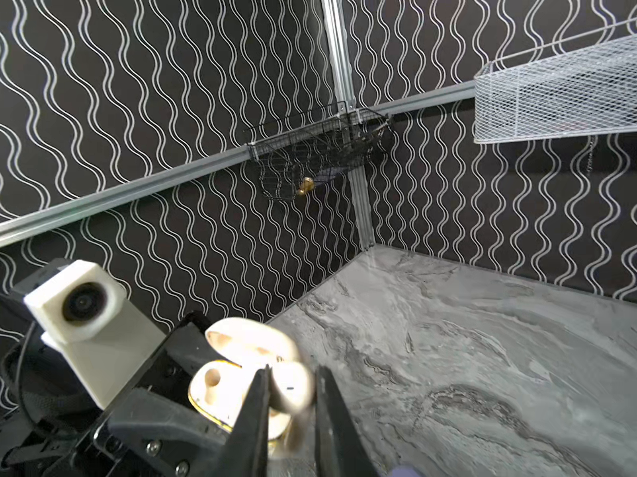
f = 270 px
how about the spot at pixel (394, 186), is it farther than 0.41 metres from the camera

Yes

What distance is the spot at pixel (416, 81) from the camera at in meters? Digits only.

0.667

From where the camera stands, is the spot at pixel (299, 390) or the spot at pixel (421, 244) closer?

spot at pixel (299, 390)

Pick the farther one: the spot at pixel (320, 437) or the spot at pixel (159, 347).

spot at pixel (159, 347)

In three-dimensional space, how far apart are the spot at pixel (394, 186) and the spot at pixel (27, 289) in meters? Digits only.

0.823

What's the range from the camera to the spot at pixel (27, 289) in meters? Digits only.

0.123

